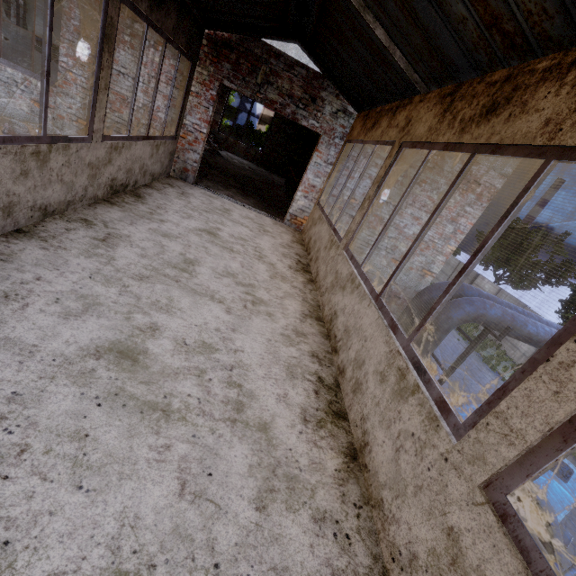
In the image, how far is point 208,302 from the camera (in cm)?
310

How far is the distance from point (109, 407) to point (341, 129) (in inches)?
267

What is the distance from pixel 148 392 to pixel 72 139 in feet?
9.66

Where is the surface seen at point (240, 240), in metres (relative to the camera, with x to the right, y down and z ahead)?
(-0.84, -0.84, 5.10)

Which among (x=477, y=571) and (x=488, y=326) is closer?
(x=477, y=571)

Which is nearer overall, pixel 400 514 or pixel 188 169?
pixel 400 514

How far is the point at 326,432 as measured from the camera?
2287 millimetres

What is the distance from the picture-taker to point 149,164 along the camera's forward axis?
5391mm

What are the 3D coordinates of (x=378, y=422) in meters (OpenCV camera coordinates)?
(0.67, 1.00, 2.14)

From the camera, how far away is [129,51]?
5723mm

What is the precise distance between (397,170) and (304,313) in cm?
503

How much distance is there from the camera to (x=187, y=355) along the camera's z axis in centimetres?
235

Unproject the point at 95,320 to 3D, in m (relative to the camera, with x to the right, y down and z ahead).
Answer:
(-1.51, 0.26, 2.26)

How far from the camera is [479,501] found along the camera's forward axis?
132 centimetres

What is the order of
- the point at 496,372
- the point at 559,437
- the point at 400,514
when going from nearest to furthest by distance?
the point at 559,437 → the point at 400,514 → the point at 496,372

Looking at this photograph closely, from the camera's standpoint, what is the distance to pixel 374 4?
2861 millimetres

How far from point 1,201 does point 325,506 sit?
354cm

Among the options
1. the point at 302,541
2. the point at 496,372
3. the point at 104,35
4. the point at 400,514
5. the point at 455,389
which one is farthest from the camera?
the point at 496,372

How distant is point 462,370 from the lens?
16.1 metres

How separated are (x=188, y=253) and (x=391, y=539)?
3.51m

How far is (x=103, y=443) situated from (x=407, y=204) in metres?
7.59

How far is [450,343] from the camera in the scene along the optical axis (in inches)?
746

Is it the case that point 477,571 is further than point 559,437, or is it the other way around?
point 477,571
